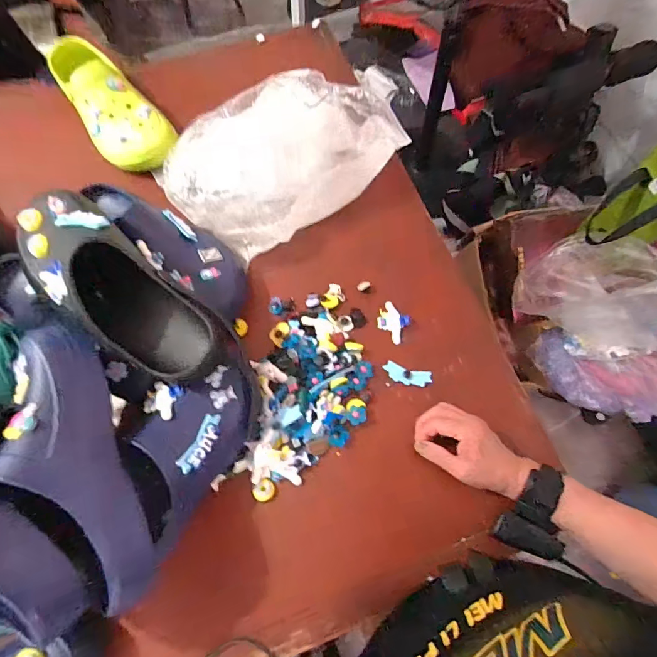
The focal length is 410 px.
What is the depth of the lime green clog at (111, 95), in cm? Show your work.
Endpoints: (48, 47), (162, 165)
Physical size ≈ 26.1 cm
Size in pixels = √((162 - 48)² + (165 - 47)²) = 164 px
Distance = focal length × physical size / size in pixels = 410 × 26.1 / 164 = 65.2 cm
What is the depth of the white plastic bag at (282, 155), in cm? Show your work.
Endpoints: (181, 214), (379, 97)
Physical size ≈ 33.4 cm
Size in pixels = √((379 - 181)² + (214 - 97)²) = 230 px
Distance = focal length × physical size / size in pixels = 410 × 33.4 / 230 = 59.5 cm
